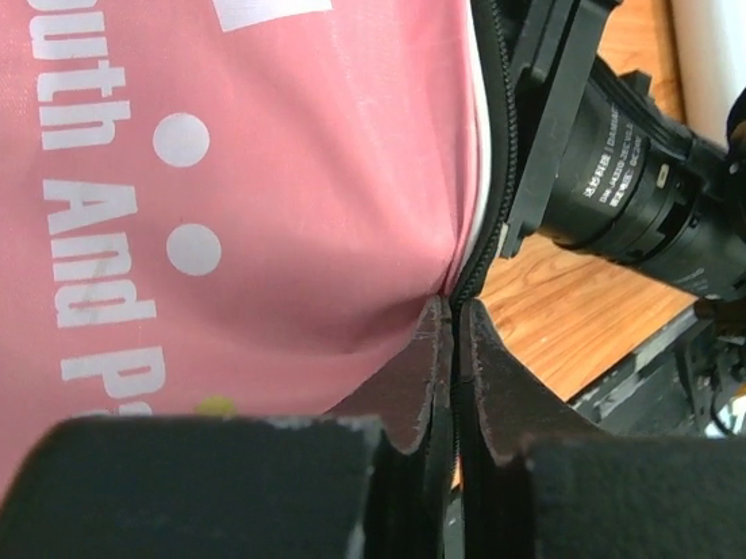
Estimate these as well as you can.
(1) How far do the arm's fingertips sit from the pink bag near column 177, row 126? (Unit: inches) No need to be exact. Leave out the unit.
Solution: 3
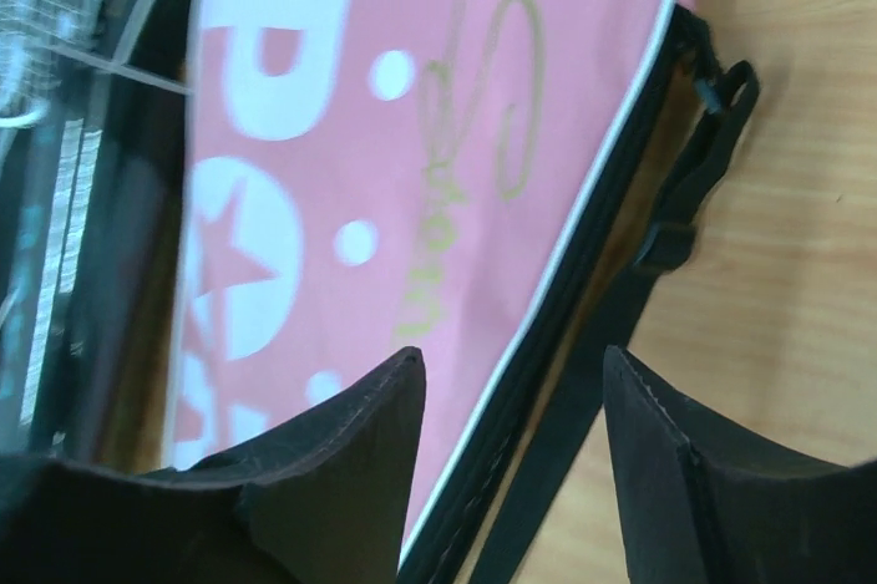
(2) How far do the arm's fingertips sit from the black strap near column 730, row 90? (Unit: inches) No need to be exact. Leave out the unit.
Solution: 4
